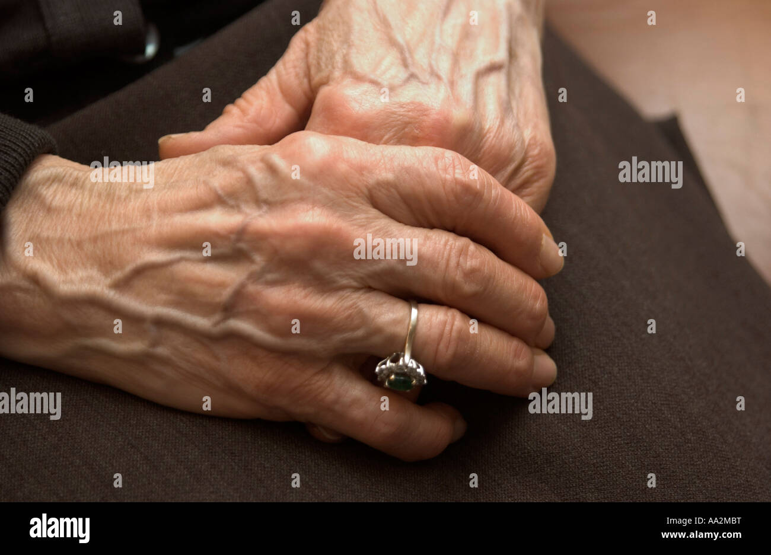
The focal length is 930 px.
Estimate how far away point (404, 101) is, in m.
0.277
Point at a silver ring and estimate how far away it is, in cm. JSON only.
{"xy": [402, 362], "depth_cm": 25.1}
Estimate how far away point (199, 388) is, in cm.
26.0
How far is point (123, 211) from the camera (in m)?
0.260
